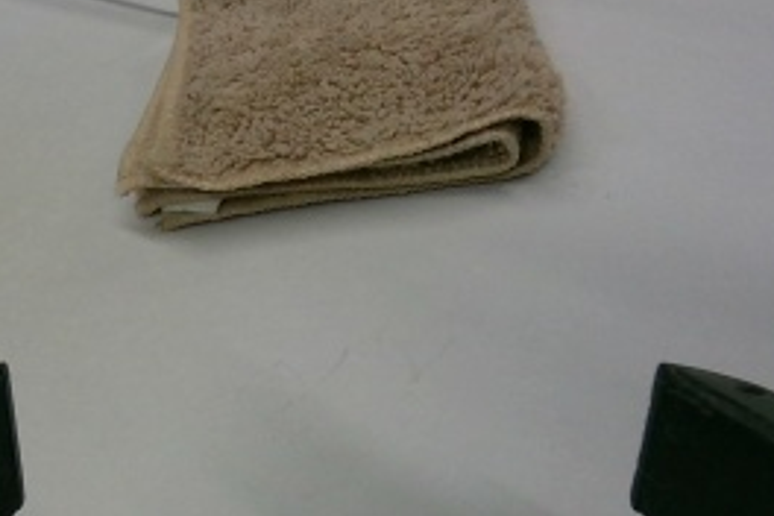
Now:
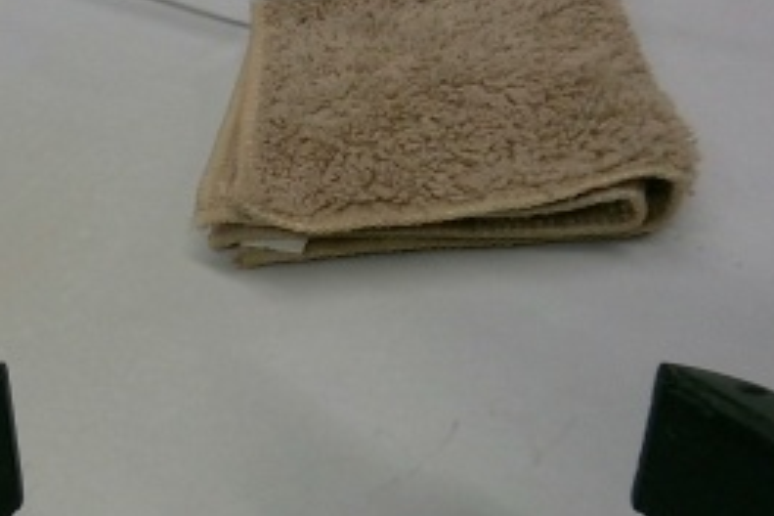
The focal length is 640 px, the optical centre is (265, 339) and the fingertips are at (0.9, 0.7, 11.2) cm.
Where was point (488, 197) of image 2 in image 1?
[375, 148]
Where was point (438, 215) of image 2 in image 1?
[331, 166]
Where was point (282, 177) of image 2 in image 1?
[197, 145]
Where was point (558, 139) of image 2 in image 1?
[443, 93]
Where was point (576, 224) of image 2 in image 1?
[459, 168]
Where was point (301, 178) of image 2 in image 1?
[212, 144]
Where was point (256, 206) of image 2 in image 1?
[168, 170]
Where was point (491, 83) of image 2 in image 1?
[387, 48]
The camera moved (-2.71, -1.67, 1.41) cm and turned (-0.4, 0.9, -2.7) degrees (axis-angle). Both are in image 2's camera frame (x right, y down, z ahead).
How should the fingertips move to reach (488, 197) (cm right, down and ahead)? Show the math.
Match in image 1: (375, 148)
Lens distortion: small
Corrected for the turn = (375, 148) rotated by (0.4, -0.9, 2.7) degrees = (374, 149)
Shift in x = 374 - 488 = -114 px
Pixels from centre = 374 - 265 = 109 px
Depth = (focal length * move right - pixels from centre * move ahead) / shift = (640 * (-2.71) - 109 * 1.41) / (-114) = (-1734.4 - 153.69) / (-114) = -1888.09 / (-114) = 16.6 cm
Right of the camera = (x - centre x) * depth / focal length = (488 - 265) * 16.6 / 640 = 5.8 cm
Down from the camera = (y - centre y) * depth / focal length = (197 - 339) * 16.6 / 640 = -3.7 cm
From the fingertips = (right, down, depth) - fingertips = (5.8, -3.7, 16.6) - (0.9, 0.7, 11.2) = (4.9, -4.4, 5.4) cm
Is that point where the fingertips would close? no
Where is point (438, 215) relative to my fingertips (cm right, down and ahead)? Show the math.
Match in image 1: (331, 166)
Lens distortion: small
Corrected for the turn = (331, 166) rotated by (0.4, -0.9, 2.7) degrees = (329, 165)
Shift in x = 329 - 438 = -109 px
Pixels from centre = 329 - 265 = 64 px
Depth = (focal length * move right - pixels from centre * move ahead) / shift = (640 * (-2.71) - 64 * 1.41) / (-109) = (-1734.4 - 90.24) / (-109) = -1824.64 / (-109) = 16.7 cm
Right of the camera = (x - centre x) * depth / focal length = (438 - 265) * 16.7 / 640 = 4.5 cm
Down from the camera = (y - centre y) * depth / focal length = (215 - 339) * 16.7 / 640 = -3.2 cm
From the fingertips = (right, down, depth) - fingertips = (4.5, -3.2, 16.7) - (0.9, 0.7, 11.2) = (3.6, -3.9, 5.5) cm
Is that point where the fingertips would close? no
